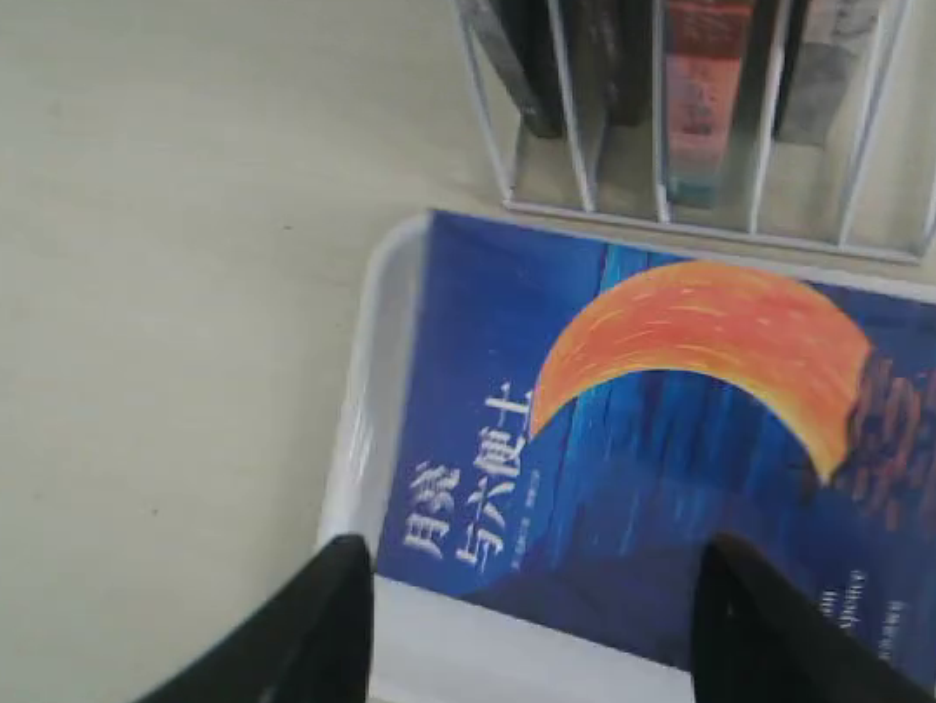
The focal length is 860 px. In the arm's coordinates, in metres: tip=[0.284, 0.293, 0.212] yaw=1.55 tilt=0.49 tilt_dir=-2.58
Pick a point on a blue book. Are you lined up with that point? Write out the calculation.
Blue book: at (684, 441)
Spot straight below the gripper: (683, 480)
Error right in the picture ≈ 0.001 m
Error up in the picture ≈ 0.014 m
Picture right, in the arm's axes = (cos(yaw), sin(yaw)) = (cos(1.55), sin(1.55)) = (0.021, 1.000)
Picture up, in the arm's axes = (-sin(yaw), cos(yaw)) = (-1.000, 0.021)
Move = error right × picture right + error up × picture up = 0.001 × (0.021, 1.000) + 0.014 × (-1.000, 0.021) = (-0.014, 0.001) m
Goal = tip + move = (0.284, 0.293) + (-0.014, 0.001) = (0.270, 0.294) m
Length of the move = √((-0.014)² + 0.001²) = 0.014 m
Lined up (within 0.02 m)? 0.014 < 0.02, so yes
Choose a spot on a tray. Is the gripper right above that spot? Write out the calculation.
Tray: at (494, 676)
Spot straight below the gripper: (683, 480)
Error right in the picture ≈ -0.072 m
Error up in the picture ≈ -0.080 m
Picture right, in the arm's axes = (cos(yaw), sin(yaw)) = (cos(1.55), sin(1.55)) = (0.021, 1.000)
Picture up, in the arm's axes = (-sin(yaw), cos(yaw)) = (-1.000, 0.021)
Move = error right × picture right + error up × picture up = -0.072 × (0.021, 1.000) + (-0.080) × (-1.000, 0.021) = (0.078, -0.074) m
Goal = tip + move = (0.284, 0.293) + (0.078, -0.074) = (0.362, 0.219) m
Length of the move = √(0.078² + (-0.074)²) = 0.108 m
Lined up (within 0.02 m)? 0.108 ≥ 0.02, so no
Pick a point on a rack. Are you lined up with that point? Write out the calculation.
Rack: at (719, 232)
Spot straight below the gripper: (683, 480)
Error right in the picture ≈ 0.012 m
Error up in the picture ≈ 0.094 m
Picture right, in the arm's axes = (cos(yaw), sin(yaw)) = (cos(1.55), sin(1.55)) = (0.021, 1.000)
Picture up, in the arm's axes = (-sin(yaw), cos(yaw)) = (-1.000, 0.021)
Move = error right × picture right + error up × picture up = 0.012 × (0.021, 1.000) + 0.094 × (-1.000, 0.021) = (-0.094, 0.014) m
Goal = tip + move = (0.284, 0.293) + (-0.094, 0.014) = (0.190, 0.307) m
Length of the move = √((-0.094)² + 0.014²) = 0.095 m
Lined up (within 0.02 m)? 0.095 ≥ 0.02, so no
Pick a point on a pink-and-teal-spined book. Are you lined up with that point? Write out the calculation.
Pink-and-teal-spined book: at (705, 77)
Spot straight below the gripper: (683, 480)
Error right in the picture ≈ 0.016 m
Error up in the picture ≈ 0.104 m
Picture right, in the arm's axes = (cos(yaw), sin(yaw)) = (cos(1.55), sin(1.55)) = (0.021, 1.000)
Picture up, in the arm's axes = (-sin(yaw), cos(yaw)) = (-1.000, 0.021)
Move = error right × picture right + error up × picture up = 0.016 × (0.021, 1.000) + 0.104 × (-1.000, 0.021) = (-0.104, 0.018) m
Goal = tip + move = (0.284, 0.293) + (-0.104, 0.018) = (0.180, 0.311) m
Length of the move = √((-0.104)² + 0.018²) = 0.106 m
Lined up (within 0.02 m)? 0.106 ≥ 0.02, so no
